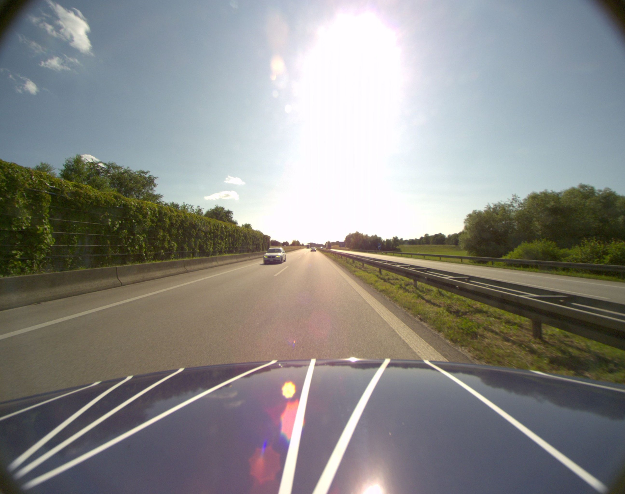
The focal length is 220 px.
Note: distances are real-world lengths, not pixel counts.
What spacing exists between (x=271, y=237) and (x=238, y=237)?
79.8 ft

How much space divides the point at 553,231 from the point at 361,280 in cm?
4252

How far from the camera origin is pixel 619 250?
43.3ft

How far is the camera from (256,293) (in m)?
8.09

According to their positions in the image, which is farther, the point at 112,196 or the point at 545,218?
the point at 545,218

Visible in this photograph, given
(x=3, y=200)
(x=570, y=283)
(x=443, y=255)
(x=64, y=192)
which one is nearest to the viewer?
(x=3, y=200)

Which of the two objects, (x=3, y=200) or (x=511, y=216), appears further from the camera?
(x=511, y=216)

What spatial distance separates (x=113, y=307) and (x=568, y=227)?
5172 cm

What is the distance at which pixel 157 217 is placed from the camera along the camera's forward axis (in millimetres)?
14212

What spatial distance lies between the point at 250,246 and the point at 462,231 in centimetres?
4171

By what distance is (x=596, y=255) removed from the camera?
1444 cm

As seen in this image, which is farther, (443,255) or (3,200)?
(443,255)

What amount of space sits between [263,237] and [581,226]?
166 ft

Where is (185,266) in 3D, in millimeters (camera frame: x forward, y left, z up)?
(14695, 8599, -1114)

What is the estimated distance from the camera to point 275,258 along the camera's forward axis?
66.6 feet

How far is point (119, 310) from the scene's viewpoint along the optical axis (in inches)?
246

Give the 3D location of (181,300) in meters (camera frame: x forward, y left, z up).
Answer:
(7.28, 4.38, -1.69)

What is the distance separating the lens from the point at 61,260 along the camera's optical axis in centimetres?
902

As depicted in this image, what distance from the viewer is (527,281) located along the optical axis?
424 inches

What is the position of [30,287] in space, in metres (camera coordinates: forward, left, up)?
(6.71, 8.66, -1.17)

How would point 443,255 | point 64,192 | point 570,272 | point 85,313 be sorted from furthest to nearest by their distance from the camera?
point 443,255 → point 570,272 → point 64,192 → point 85,313

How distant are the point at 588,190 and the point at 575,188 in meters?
1.60

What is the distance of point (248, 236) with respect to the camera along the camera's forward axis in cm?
3357
